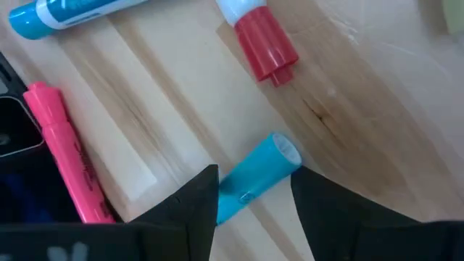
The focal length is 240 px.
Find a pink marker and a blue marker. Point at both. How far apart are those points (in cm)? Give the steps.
Pink marker: pixel (42, 96), depth ≈ 14.3 cm
Blue marker: pixel (272, 160), depth ≈ 9.5 cm
Gap across the image ≈ 13.8 cm
Depth gap = 14.3 - 9.5 = 4.8 cm
Total distance = sqrt(gap across the image^2 + depth gap^2) = sqrt(13.8^2 + 4.8^2) = 14.6 cm
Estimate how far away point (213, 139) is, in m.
0.12
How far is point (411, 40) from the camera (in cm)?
7.8
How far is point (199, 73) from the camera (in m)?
0.11
